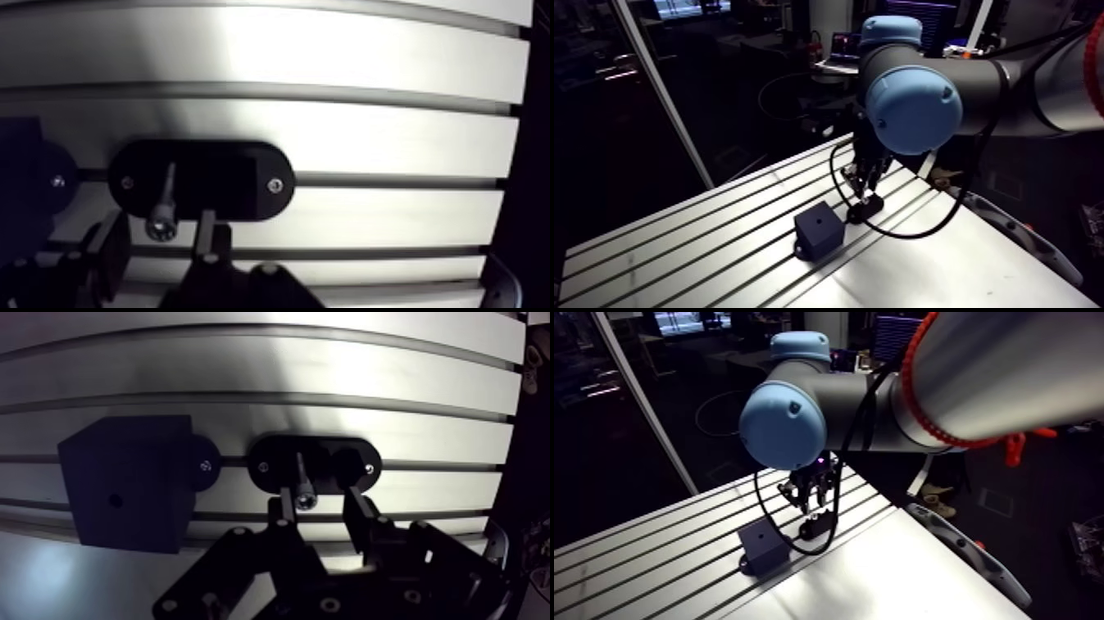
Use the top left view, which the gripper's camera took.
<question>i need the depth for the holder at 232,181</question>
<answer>223 millimetres</answer>
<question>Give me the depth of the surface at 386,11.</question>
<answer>228 millimetres</answer>
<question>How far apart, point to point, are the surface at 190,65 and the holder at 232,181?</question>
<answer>65 millimetres</answer>
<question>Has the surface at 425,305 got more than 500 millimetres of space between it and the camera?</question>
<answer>nope</answer>
